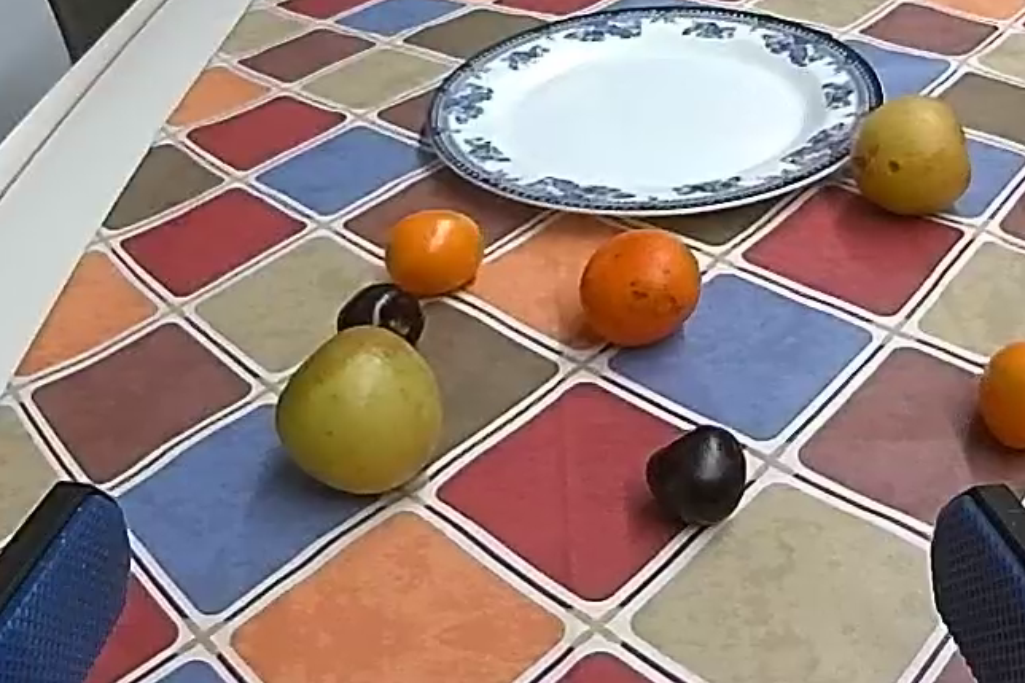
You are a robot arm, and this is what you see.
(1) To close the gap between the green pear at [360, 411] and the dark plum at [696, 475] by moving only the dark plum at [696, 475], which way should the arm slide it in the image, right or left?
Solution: left
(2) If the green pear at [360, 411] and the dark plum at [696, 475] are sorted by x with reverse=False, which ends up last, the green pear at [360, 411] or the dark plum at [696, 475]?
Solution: the dark plum
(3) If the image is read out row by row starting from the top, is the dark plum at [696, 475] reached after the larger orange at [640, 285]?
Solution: yes
